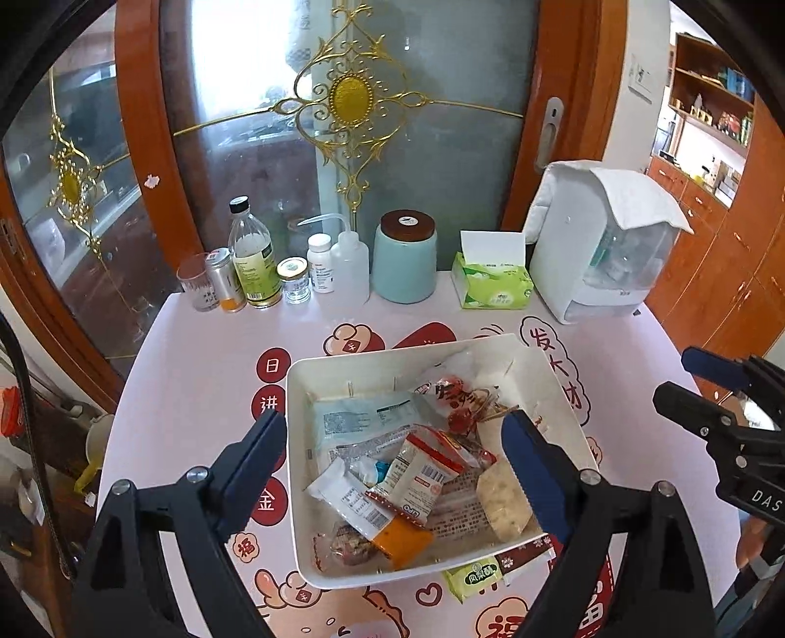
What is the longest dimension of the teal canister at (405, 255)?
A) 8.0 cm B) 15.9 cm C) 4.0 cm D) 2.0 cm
B
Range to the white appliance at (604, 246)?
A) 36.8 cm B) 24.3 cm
A
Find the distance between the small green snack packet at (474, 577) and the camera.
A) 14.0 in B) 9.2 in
B
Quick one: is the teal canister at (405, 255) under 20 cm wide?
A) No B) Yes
B
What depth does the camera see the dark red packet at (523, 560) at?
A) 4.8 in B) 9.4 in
B
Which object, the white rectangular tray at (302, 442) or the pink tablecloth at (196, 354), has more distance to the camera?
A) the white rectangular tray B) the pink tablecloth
B
